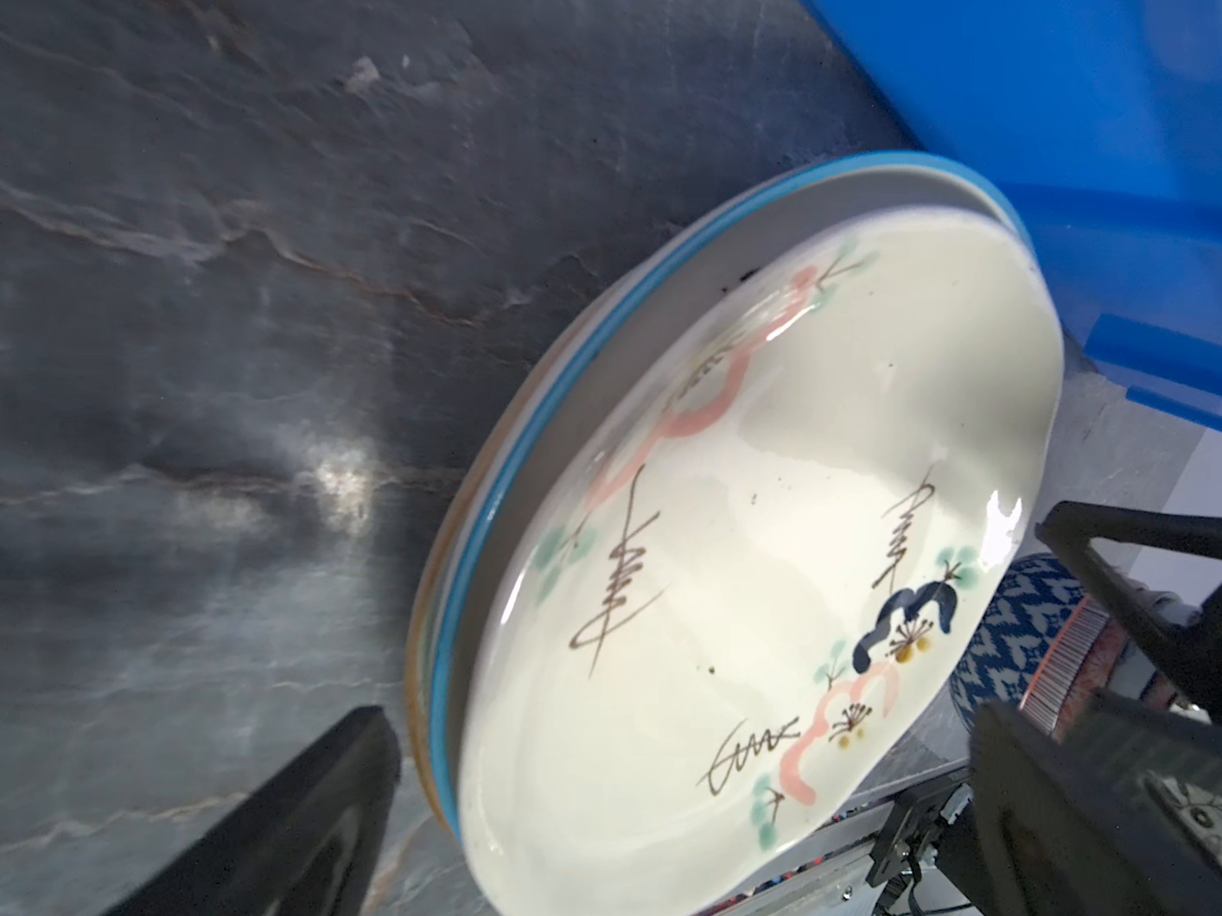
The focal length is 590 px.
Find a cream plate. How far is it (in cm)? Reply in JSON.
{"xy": [776, 531], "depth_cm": 15.7}
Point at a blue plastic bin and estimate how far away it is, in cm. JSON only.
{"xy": [1208, 73], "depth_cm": 10.0}
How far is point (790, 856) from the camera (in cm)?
32.5
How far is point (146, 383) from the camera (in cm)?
9.2
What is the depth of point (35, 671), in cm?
9.7
